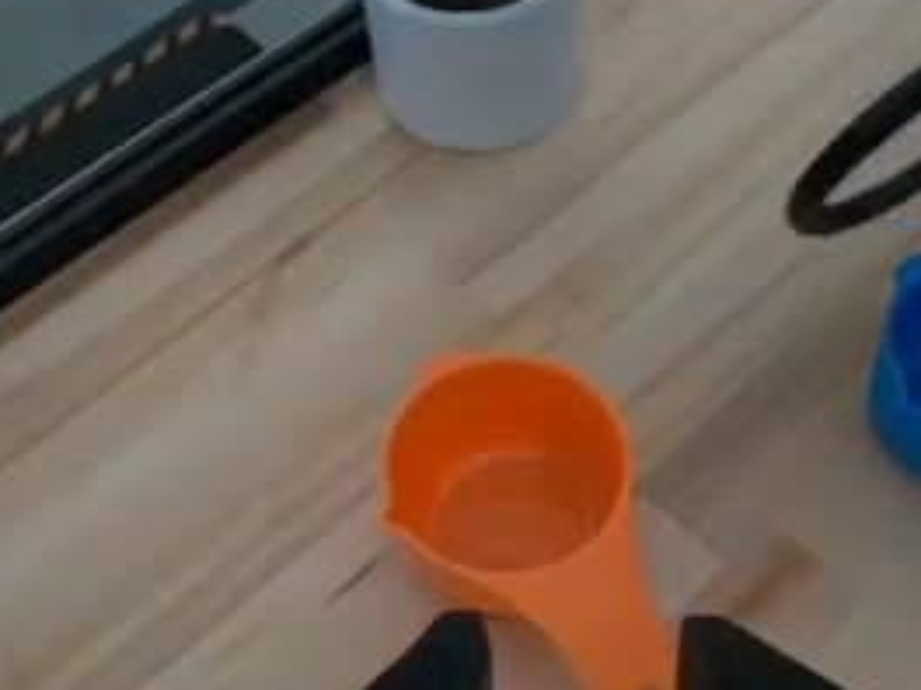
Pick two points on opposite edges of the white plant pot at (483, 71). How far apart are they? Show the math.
Actual span ≈ 9.0 cm
Opposite edges: (370, 30), (582, 14)
Span in the image = √((582 - 370)² + (30 - 14)²) = 213 px
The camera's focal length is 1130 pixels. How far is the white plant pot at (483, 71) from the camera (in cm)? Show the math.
Depth = focal length × actual span / span in the image = 1130 × 9.0 / 213 = 47.7 cm
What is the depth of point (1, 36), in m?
1.788
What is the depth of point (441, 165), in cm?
51.4
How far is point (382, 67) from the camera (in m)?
0.504
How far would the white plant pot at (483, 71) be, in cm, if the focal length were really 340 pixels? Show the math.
Depth = focal length × actual span / span in the image = 340 × 9.0 / 213 = 14.4 cm
